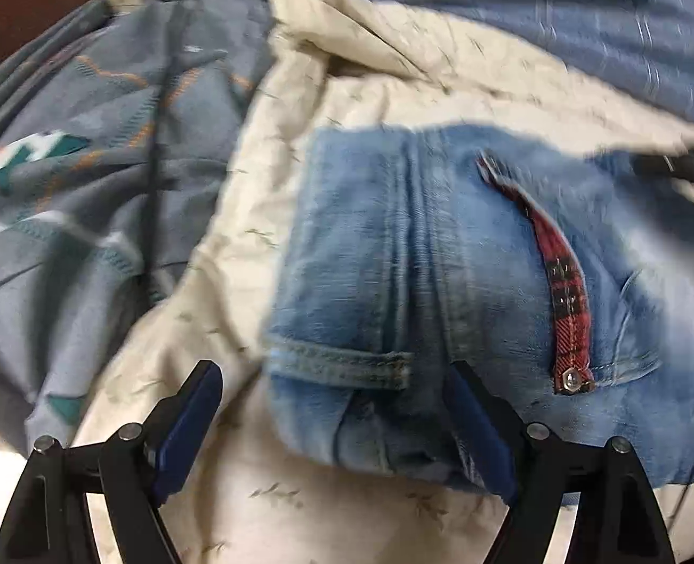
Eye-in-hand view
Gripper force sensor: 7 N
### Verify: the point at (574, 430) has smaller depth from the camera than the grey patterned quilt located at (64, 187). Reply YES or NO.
YES.

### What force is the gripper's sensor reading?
7 N

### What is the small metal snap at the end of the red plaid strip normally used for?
It is used to fasten pieces of fabric together.

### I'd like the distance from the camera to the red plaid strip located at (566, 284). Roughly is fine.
11 cm.

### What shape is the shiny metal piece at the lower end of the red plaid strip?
It is round.

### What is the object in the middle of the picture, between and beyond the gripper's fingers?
A folded blue denim garment

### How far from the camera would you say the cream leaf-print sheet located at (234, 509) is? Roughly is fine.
12 cm.

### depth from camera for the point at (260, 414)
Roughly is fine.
15 cm.

